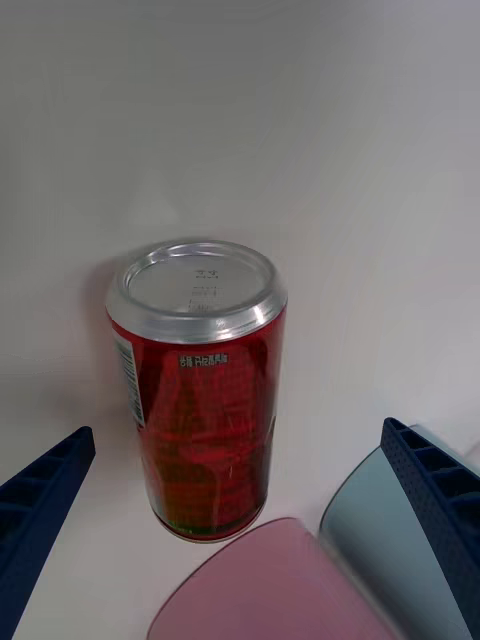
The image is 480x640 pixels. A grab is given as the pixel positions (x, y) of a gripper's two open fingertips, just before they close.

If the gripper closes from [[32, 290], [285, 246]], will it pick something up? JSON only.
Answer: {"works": false, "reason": "off_balance"}

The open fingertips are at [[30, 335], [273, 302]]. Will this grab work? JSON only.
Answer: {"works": true}

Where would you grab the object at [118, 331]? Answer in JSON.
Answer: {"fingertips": [[58, 458], [278, 363]]}

